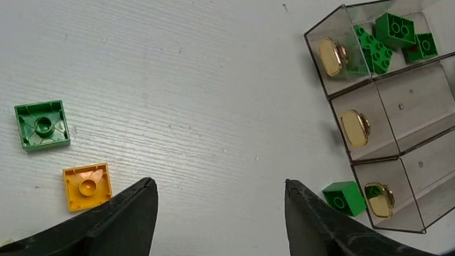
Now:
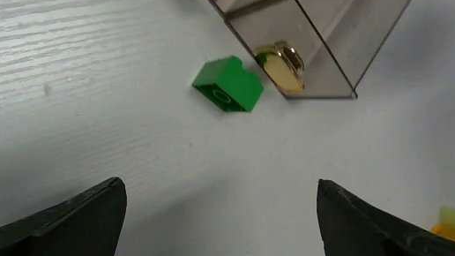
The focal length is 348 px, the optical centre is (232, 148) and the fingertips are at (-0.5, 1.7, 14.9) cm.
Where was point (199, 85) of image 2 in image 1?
[328, 191]
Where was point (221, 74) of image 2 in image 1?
[344, 188]
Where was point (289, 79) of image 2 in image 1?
[383, 208]
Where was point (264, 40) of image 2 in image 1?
[374, 180]
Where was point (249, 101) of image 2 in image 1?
[356, 210]
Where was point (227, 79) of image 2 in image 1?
[347, 192]
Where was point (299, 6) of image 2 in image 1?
[403, 168]
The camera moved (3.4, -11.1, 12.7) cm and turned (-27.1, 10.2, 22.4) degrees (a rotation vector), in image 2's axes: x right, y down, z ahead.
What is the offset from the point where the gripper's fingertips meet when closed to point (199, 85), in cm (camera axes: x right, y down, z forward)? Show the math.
Same point in image 1: (328, 191)
Lens distortion: small
With the camera's turn undone = (328, 191) rotated by (27.1, -10.2, -22.4) degrees = (245, -4)
Disparity in y = -4 - 85 = -89 px
Pixels from centre = -4 - 148 = -152 px
Depth = (focal length * move down - pixels from centre * move ahead) / disparity = (348 * (-11.1) - (-152) * 12.7) / (-89) = (-3862.8 - (-1930.4)) / (-89) = -1932.4 / (-89) = 21.7 cm
Right of the camera = (x - centre x) * depth / focal length = (199 - 232) * 21.7 / 348 = -2.1 cm
Down from the camera = (y - centre y) * depth / focal length = (85 - 148) * 21.7 / 348 = -3.9 cm
From the fingertips = (right, down, depth) - fingertips = (-2.1, -3.9, 21.7) - (-0.5, 1.7, 14.9) = (-1.6, -5.6, 6.8) cm
Would closing now pinch that exact spot? no
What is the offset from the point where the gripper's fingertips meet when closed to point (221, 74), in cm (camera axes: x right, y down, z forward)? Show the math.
Same point in image 1: (344, 188)
Lens distortion: small
With the camera's turn undone = (344, 188) rotated by (27.1, -10.2, -22.4) degrees = (259, -14)
Disparity in y = -14 - 74 = -88 px
Pixels from centre = -14 - 148 = -162 px
Depth = (focal length * move down - pixels from centre * move ahead) / disparity = (348 * (-11.1) - (-162) * 12.7) / (-88) = (-3862.8 - (-2057.4)) / (-88) = -1805.4 / (-88) = 20.5 cm
Right of the camera = (x - centre x) * depth / focal length = (221 - 232) * 20.5 / 348 = -0.6 cm
Down from the camera = (y - centre y) * depth / focal length = (74 - 148) * 20.5 / 348 = -4.4 cm
From the fingertips = (right, down, depth) - fingertips = (-0.6, -4.4, 20.5) - (-0.5, 1.7, 14.9) = (-0.1, -6.1, 5.6) cm
Would closing now pinch that exact spot? no
